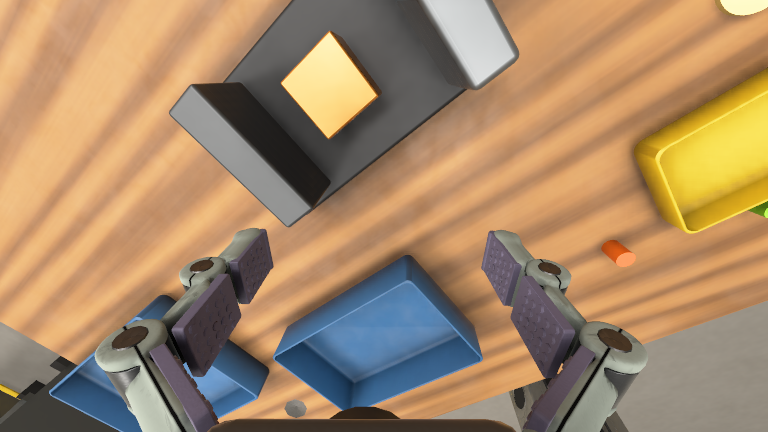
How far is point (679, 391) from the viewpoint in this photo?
167.5 centimetres

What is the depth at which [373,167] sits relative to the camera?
28.2 centimetres

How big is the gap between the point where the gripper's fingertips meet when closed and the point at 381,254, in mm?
193

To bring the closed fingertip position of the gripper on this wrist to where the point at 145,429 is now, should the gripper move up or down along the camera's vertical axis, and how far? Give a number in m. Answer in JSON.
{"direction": "down", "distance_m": 0.034}

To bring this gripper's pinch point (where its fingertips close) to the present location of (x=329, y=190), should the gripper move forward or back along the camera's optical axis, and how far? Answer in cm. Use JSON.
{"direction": "forward", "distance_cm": 12.5}

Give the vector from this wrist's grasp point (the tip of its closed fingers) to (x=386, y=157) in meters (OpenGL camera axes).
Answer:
(0.006, 0.074, -0.137)

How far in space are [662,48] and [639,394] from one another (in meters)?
2.364

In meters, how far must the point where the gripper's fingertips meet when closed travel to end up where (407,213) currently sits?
0.167

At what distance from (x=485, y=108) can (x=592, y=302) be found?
27.5 centimetres

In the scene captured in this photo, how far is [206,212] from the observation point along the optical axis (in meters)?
0.321

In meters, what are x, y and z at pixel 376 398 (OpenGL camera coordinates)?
(-0.010, -0.254, -0.386)

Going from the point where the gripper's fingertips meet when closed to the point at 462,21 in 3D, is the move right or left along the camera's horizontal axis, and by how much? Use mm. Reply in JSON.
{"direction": "right", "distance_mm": 38}

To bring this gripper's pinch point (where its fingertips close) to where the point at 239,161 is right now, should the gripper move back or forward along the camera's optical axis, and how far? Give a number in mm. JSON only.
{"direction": "forward", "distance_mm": 55}

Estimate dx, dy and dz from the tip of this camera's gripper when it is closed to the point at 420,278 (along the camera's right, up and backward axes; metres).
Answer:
(0.043, -0.053, -0.165)

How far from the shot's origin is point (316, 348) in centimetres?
41.0

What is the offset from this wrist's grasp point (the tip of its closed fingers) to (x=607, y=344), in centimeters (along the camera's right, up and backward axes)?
(6.4, -1.9, 6.4)

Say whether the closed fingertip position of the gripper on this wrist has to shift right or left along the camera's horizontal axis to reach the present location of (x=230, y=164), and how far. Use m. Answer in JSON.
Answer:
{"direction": "left", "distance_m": 0.105}

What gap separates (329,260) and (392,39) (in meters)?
0.240

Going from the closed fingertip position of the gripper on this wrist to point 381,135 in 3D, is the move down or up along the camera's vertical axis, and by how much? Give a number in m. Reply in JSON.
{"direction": "up", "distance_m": 0.085}

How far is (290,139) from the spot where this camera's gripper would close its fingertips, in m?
0.150
